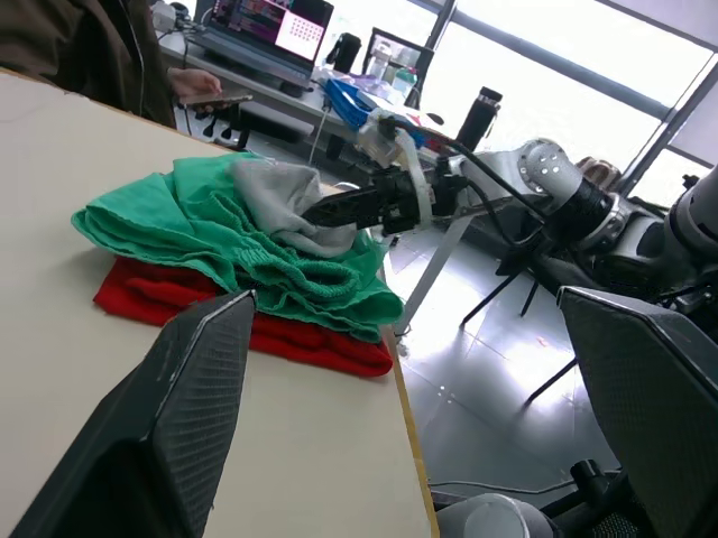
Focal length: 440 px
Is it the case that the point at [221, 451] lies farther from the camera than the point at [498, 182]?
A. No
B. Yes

A.

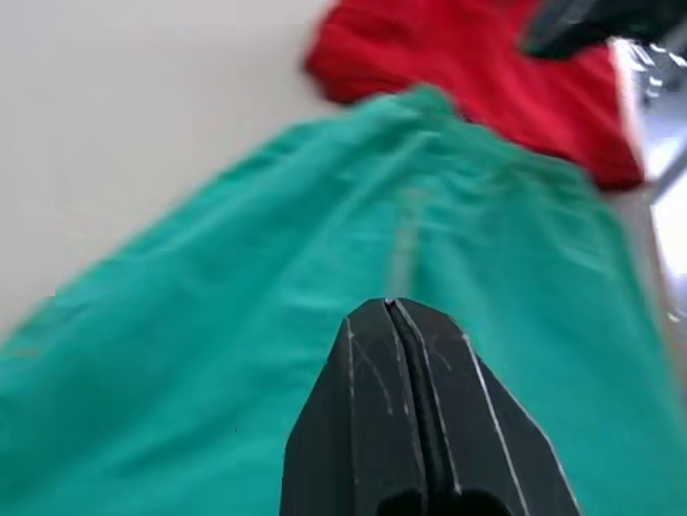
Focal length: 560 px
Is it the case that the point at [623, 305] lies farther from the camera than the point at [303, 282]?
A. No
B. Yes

B.

